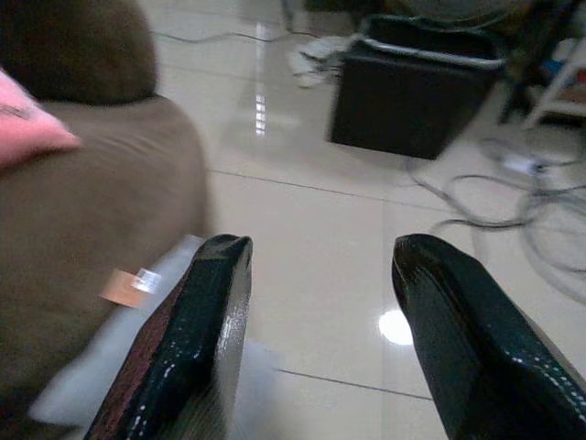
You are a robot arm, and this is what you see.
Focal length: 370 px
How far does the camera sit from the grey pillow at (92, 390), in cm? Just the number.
44.7
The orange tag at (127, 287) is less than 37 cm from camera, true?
No
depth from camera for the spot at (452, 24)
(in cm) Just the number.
98.9
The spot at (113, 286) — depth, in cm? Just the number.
50.9
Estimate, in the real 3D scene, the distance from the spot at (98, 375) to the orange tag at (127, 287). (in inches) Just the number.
4.4
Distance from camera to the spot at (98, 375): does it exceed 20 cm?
Yes
